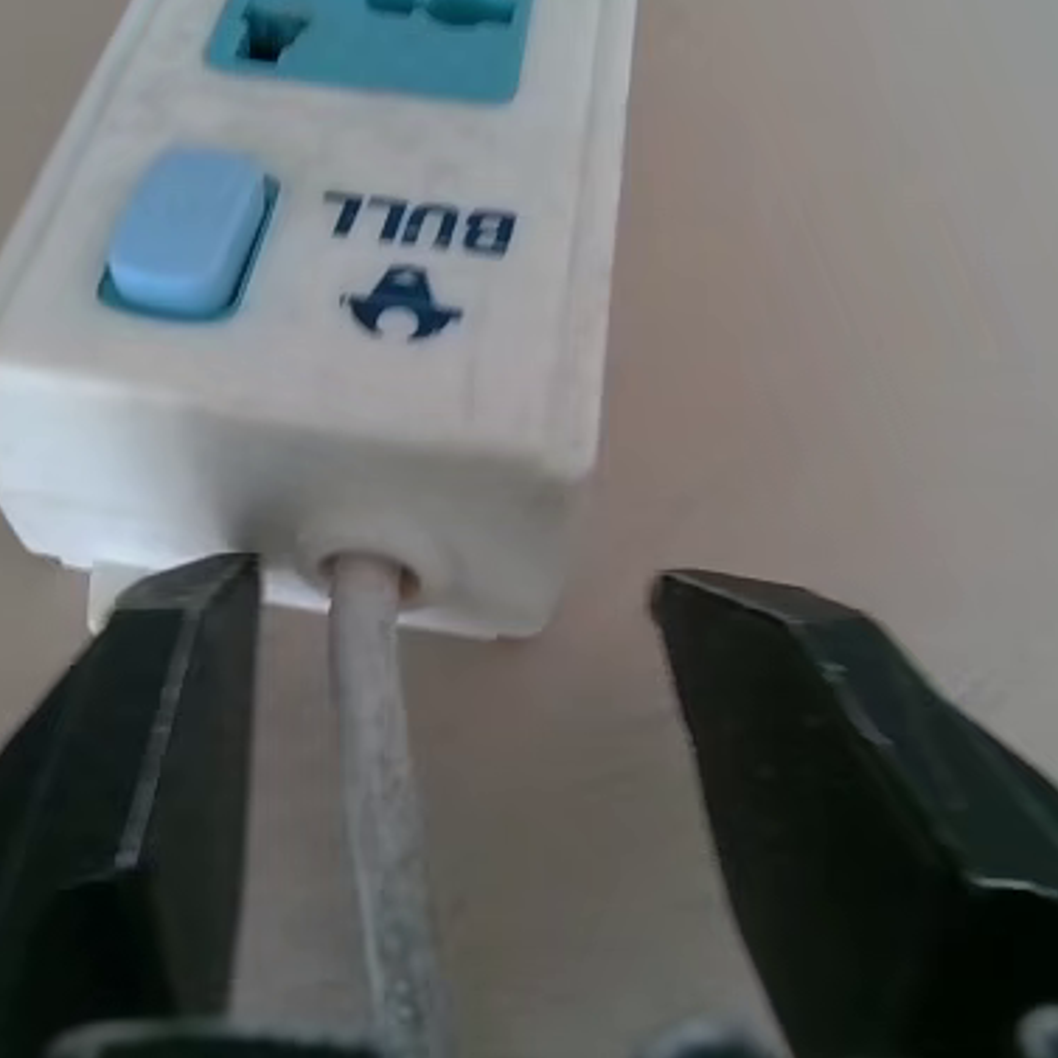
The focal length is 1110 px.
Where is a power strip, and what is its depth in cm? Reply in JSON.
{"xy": [287, 318], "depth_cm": 10.2}
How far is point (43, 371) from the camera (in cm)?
9.9
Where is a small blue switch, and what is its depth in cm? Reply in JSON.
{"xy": [195, 217], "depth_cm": 10.4}
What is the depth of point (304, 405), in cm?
9.7
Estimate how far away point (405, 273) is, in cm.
10.5
